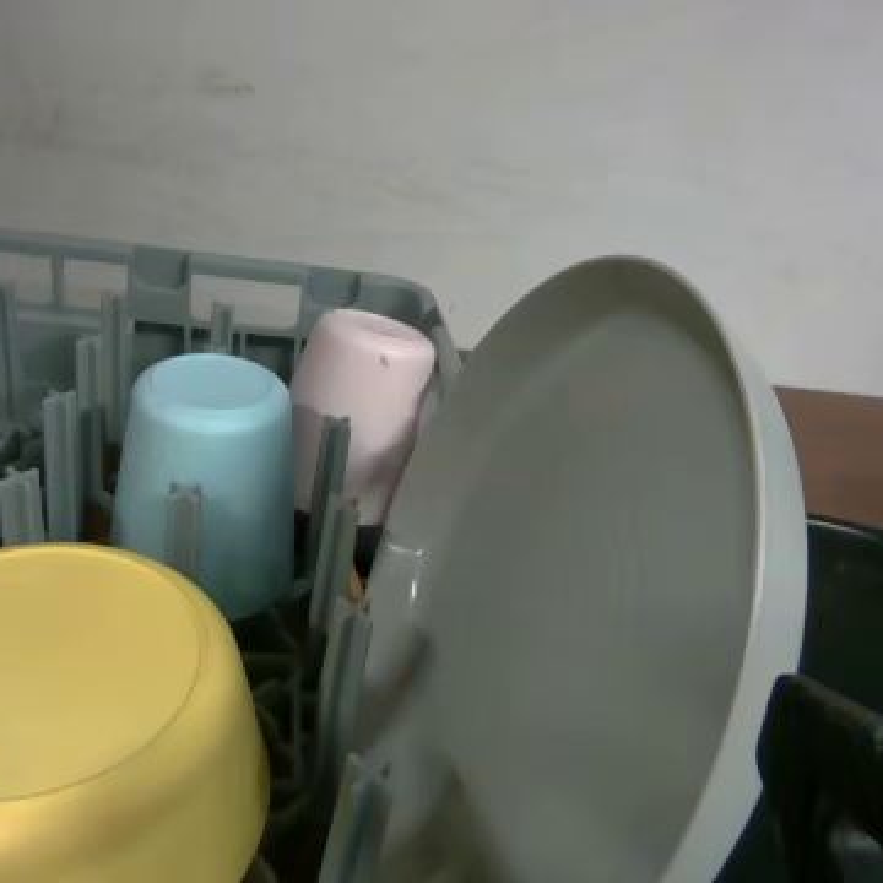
Operator: The bowl near <30, 712>, left or right of the fingertips, and how much? Roughly is fine.
Robot: 8 cm to the left, approximately.
Operator: In the direction the gripper is pointing, how far off is the bowl near <30, 712>? Roughly is fine.
Robot: 6 cm or so.
